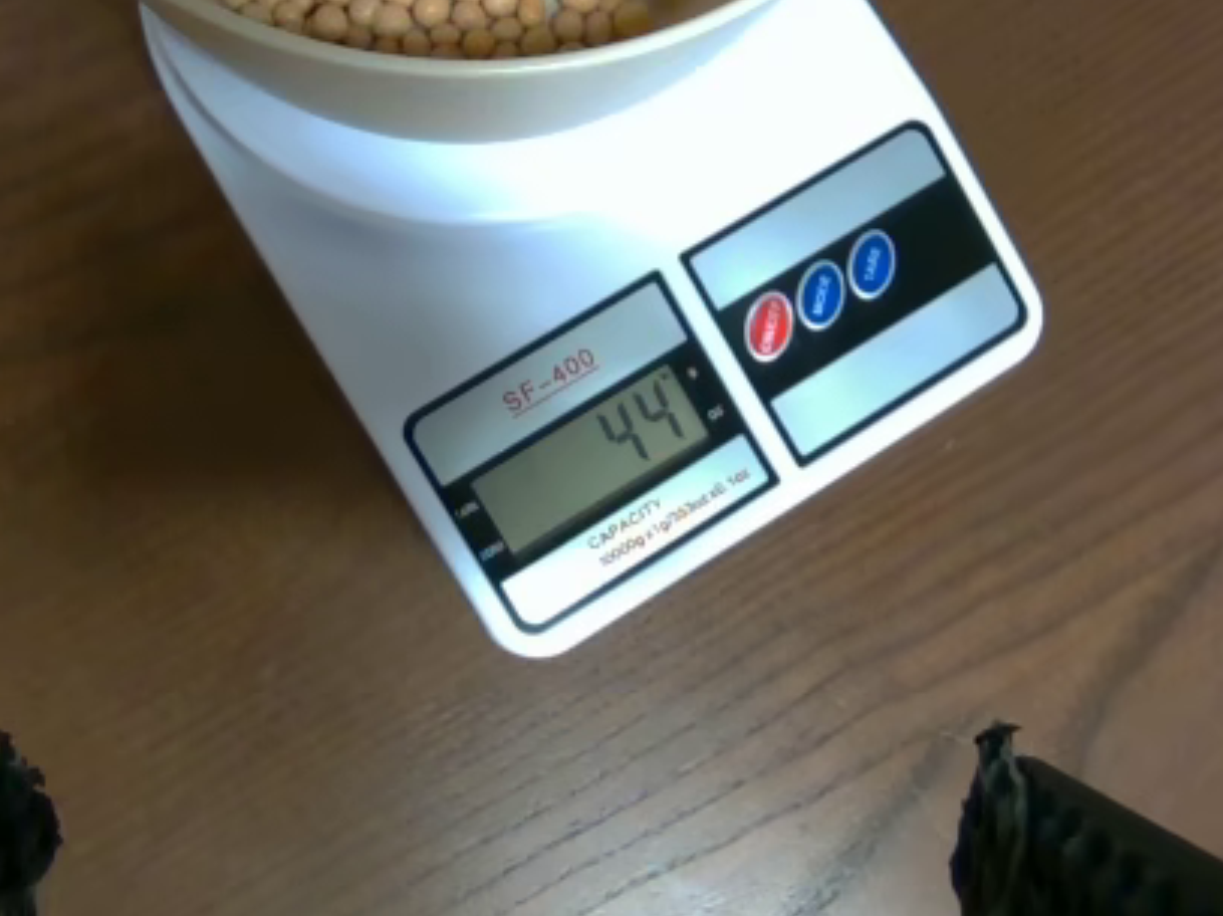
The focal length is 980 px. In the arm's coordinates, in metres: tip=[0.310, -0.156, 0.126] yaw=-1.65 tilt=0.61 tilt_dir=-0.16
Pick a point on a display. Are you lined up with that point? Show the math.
Display: pixel (619, 444)
Going straight down, the gripper lands at: (473, 696)
Error right in the image ~ 0.031 m
Error up in the image ~ 0.056 m
Image right, in the arm's axes = (cos(yaw), sin(yaw)) = (cos(-1.65), sin(-1.65)) = (-0.079, -0.997)
Image up, in the arm's axes = (-sin(yaw), cos(yaw)) = (0.997, -0.079)
Move = error right * image right + error up * image up = 0.031 * (-0.079, -0.997) + 0.056 * (0.997, -0.079) = (0.053, -0.035) m
Target = tip + move = (0.310, -0.156) + (0.053, -0.035) = (0.363, -0.191) m
Distance to move = sqrt(0.053**2 + (-0.035)**2) = 0.064 m
Lined up (within 0.02 m)? 0.064 >= 0.02, so no
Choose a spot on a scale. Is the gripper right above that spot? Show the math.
Scale: pixel (646, 308)
Going straight down, the gripper lands at: (473, 696)
Error right in the image ~ 0.036 m
Error up in the image ~ 0.085 m
Image right, in the arm's axes = (cos(yaw), sin(yaw)) = (cos(-1.65), sin(-1.65)) = (-0.079, -0.997)
Image up, in the arm's axes = (-sin(yaw), cos(yaw)) = (0.997, -0.079)
Move = error right * image right + error up * image up = 0.036 * (-0.079, -0.997) + 0.085 * (0.997, -0.079) = (0.082, -0.043) m
Target = tip + move = (0.310, -0.156) + (0.082, -0.043) = (0.392, -0.199) m
Distance to move = sqrt(0.082**2 + (-0.043)**2) = 0.093 m
Lined up (within 0.02 m)? 0.093 >= 0.02, so no
